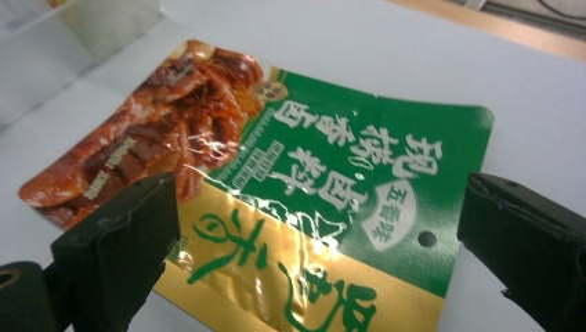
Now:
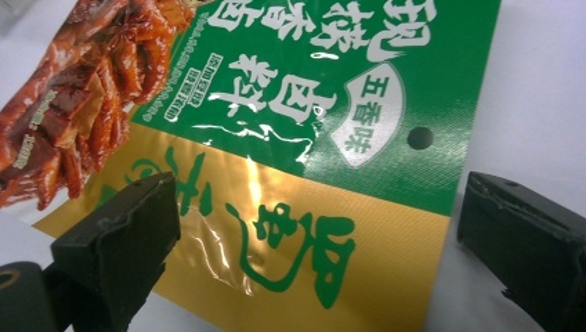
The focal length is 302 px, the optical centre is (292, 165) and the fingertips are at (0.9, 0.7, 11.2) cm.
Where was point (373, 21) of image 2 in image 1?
[398, 146]
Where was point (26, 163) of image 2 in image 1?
[97, 196]
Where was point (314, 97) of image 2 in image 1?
[351, 192]
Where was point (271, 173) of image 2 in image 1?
[315, 244]
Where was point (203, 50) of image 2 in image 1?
[268, 137]
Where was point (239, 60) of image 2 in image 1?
[297, 151]
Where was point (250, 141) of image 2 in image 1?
[301, 217]
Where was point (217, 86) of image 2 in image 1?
[278, 168]
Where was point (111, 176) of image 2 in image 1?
[181, 224]
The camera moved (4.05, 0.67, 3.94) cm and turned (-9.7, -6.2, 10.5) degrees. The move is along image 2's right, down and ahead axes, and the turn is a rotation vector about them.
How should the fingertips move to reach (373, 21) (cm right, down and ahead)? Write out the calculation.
In image 1: (398, 146)
Lens distortion: small
Without the rotation = (398, 146) rotated by (9.7, 6.2, -10.5) degrees = (430, 68)
Parallax in x = 430 − 373 = 57 px
Pixels from centre = 430 − 292 = 138 px
Depth = (focal length × move right − pixels from centre × move ahead) / parallax = (302 × 4.05 − 138 × 3.94) / 57 = (1223.1 − 543.72) / 57 = 679.38 / 57 = 11.9 cm
Right of the camera = (x − centre x) × depth / focal length = (373 − 292) × 11.9 / 302 = 3.2 cm
Down from the camera = (y − centre y) × depth / focal length = (21 − 165) × 11.9 / 302 = -5.7 cm
From the fingertips = (right, down, depth) − fingertips = (3.2, -5.7, 11.9) − (0.9, 0.7, 11.2) = (2.3, -6.4, 0.7) cm
Between the fingers? no
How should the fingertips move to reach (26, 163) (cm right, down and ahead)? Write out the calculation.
In image 1: (97, 196)
Lens distortion: small
Without the rotation = (97, 196) rotated by (9.7, 6.2, -10.5) degrees = (146, 174)
Parallax in x = 146 − 26 = 120 px
Pixels from centre = 146 − 292 = -146 px
Depth = (focal length × move right − pixels from centre × move ahead) / parallax = (302 × 4.05 − (-146) × 3.94) / 120 = (1223.1 − (-575.24)) / 120 = 1798.34 / 120 = 15.0 cm
Right of the camera ≈ -13.4 cm
Down from the camera ≈ -0.1 cm
From the fingertips = (right, down, depth) − fingertips = (-13.4, -0.1, 15.0) − (0.9, 0.7, 11.2) = (-14.3, -0.8, 3.8) cm
Between the fingers? no
